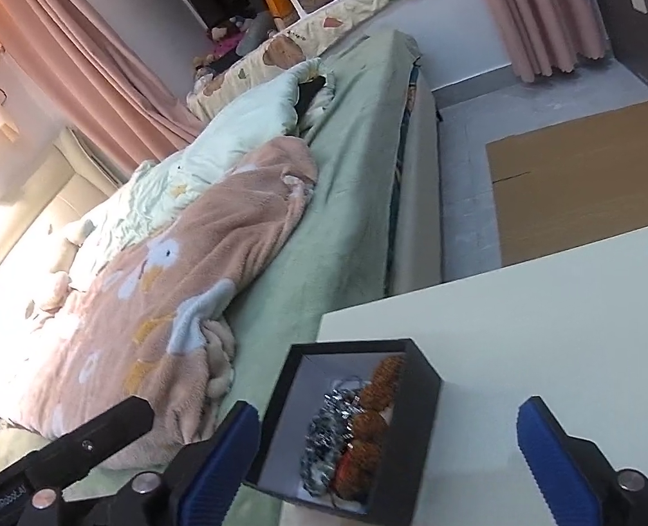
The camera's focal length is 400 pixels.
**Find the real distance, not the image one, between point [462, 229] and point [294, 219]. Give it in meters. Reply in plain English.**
The distance of point [462, 229] from point [294, 219] is about 0.631 m.

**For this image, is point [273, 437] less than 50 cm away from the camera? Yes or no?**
Yes.

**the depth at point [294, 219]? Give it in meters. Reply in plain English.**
The depth of point [294, 219] is 0.593 m.

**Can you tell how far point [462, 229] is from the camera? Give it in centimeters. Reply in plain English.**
The distance between the lens and point [462, 229] is 105.5 cm.

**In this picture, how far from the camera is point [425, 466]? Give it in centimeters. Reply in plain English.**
From where the picture was taken, point [425, 466] is about 23.5 cm away.

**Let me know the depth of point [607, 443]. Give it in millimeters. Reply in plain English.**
Point [607, 443] is at a depth of 170 mm.

